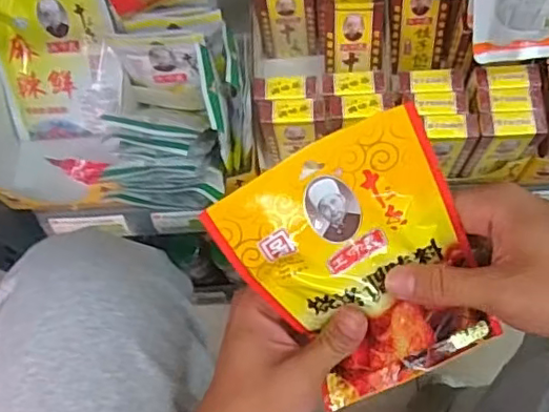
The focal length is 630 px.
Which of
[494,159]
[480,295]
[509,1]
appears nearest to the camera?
[480,295]

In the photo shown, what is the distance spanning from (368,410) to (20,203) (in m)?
0.59

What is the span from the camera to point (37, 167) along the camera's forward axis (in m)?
0.73

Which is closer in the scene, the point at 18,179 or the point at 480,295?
the point at 480,295

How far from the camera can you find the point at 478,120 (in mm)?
558

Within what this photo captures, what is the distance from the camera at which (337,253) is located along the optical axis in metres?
0.34

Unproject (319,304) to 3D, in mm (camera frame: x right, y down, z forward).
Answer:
(25, 56, 355)

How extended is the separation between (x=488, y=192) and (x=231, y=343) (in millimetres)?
170

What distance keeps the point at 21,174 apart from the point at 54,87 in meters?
0.11

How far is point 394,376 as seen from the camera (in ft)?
1.25

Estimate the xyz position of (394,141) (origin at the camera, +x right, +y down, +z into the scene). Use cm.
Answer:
(6.1, -3.3, 31.3)

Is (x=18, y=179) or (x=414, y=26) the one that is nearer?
(x=414, y=26)

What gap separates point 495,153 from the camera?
0.59 metres

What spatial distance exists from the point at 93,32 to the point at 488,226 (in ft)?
1.58

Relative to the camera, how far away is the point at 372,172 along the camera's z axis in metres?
0.32

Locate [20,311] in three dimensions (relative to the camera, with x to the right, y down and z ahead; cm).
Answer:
(-16.9, 7.0, 42.9)

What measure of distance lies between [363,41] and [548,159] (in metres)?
0.22

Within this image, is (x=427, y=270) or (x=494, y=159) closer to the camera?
(x=427, y=270)

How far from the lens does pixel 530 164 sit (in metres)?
0.62

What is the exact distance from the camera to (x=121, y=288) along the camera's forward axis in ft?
1.42

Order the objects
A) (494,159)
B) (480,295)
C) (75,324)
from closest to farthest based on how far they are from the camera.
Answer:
(480,295)
(75,324)
(494,159)

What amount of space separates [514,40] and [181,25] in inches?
11.86

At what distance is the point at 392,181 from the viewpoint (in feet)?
1.07
